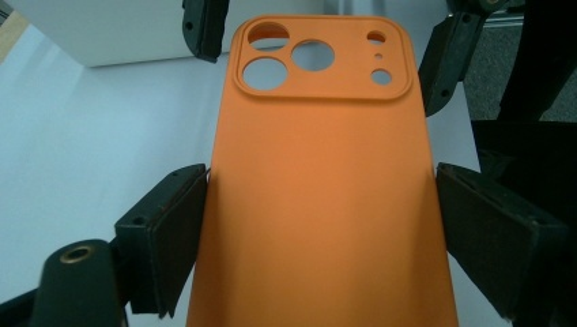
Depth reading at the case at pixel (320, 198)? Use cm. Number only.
8.5

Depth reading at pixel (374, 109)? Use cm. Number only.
9.6

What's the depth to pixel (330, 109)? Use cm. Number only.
9.6

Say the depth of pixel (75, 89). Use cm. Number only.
30.9

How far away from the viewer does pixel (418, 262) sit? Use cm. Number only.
7.8

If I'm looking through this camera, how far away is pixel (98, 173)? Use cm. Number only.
25.2

